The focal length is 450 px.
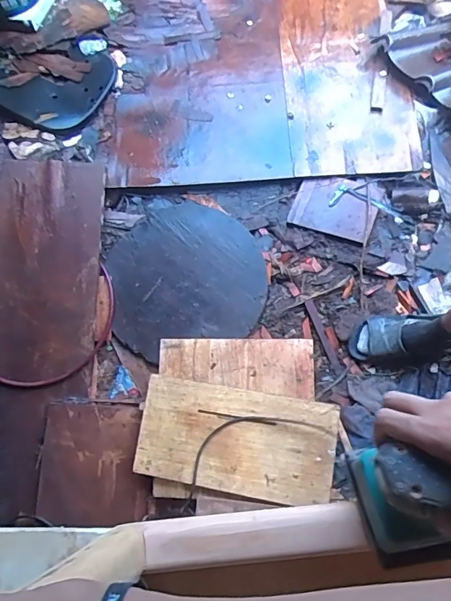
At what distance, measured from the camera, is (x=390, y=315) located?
1177 millimetres

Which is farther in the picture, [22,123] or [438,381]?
[22,123]

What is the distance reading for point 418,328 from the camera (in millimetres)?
1075

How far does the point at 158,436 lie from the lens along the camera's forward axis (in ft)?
3.754

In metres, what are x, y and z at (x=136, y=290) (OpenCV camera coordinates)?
(-0.249, -0.029, 1.275)

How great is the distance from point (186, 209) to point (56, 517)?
0.898 m

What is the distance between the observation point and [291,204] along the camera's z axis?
1308 mm

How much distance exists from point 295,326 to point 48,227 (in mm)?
742

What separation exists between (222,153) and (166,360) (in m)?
0.641

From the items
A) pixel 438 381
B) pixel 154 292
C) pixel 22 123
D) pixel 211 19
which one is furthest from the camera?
pixel 211 19

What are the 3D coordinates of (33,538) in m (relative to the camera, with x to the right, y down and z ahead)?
(-0.206, 0.255, 0.487)

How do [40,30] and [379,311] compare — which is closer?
[379,311]

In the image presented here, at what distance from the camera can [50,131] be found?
1.404m

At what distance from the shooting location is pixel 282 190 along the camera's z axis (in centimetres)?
133.4

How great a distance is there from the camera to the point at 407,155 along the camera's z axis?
1294 millimetres

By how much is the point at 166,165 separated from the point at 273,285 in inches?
19.33

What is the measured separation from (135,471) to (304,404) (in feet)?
1.495

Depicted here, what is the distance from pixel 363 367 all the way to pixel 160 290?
583mm

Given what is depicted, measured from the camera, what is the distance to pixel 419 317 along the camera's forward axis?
1141 mm

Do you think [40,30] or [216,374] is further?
[40,30]

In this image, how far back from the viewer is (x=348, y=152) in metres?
1.318

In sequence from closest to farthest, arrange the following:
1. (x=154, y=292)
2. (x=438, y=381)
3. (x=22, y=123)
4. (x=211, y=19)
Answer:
(x=438, y=381)
(x=154, y=292)
(x=22, y=123)
(x=211, y=19)

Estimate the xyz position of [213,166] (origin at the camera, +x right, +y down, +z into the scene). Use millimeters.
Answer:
(-36, -400, 1355)
